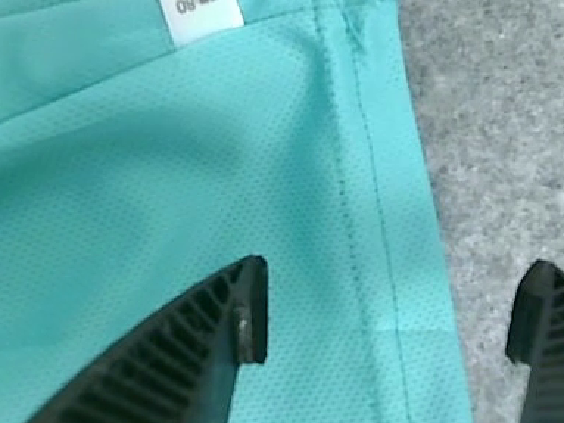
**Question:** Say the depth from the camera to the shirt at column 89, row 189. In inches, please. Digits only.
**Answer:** 6.3

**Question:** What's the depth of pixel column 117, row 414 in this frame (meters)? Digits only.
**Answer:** 0.092

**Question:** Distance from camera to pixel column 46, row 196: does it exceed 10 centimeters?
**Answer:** yes

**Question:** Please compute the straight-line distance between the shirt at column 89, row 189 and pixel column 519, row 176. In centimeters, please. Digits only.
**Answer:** 9.9

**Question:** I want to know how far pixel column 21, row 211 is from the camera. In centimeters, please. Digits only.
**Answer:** 16.2

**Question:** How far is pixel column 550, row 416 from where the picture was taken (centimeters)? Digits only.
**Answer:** 8.7

